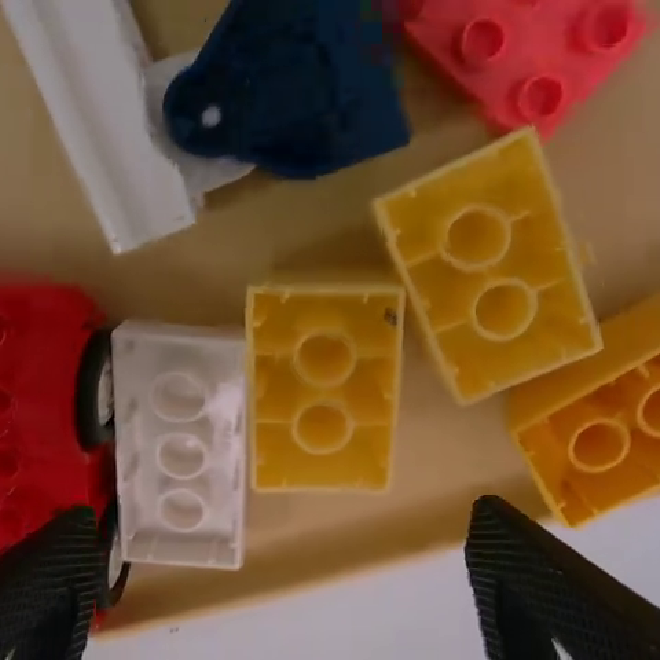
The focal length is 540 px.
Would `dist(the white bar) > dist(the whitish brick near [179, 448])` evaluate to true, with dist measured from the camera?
no

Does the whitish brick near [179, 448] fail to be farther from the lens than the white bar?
no

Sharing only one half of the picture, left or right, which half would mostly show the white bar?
left

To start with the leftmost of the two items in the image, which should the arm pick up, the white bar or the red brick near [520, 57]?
the white bar

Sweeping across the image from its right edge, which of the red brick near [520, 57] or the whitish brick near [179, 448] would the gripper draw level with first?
the red brick

